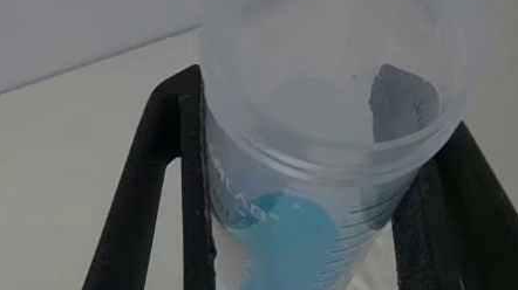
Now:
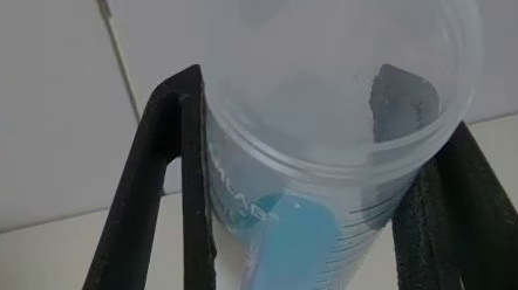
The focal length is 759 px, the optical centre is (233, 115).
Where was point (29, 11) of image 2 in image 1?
out of view
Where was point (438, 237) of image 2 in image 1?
on the gripper
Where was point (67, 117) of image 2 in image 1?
out of view
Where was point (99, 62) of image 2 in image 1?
out of view
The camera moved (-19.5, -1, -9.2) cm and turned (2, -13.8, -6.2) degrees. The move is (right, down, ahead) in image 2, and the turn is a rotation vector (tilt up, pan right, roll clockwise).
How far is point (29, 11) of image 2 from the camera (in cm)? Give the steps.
Same point in image 1: out of view, so can't triangulate
Estimated depth ~ 39.1 cm
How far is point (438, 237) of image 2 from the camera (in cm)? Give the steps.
Same point in image 1: it moves with the camera, so can't triangulate
Estimated depth ~ 9.1 cm
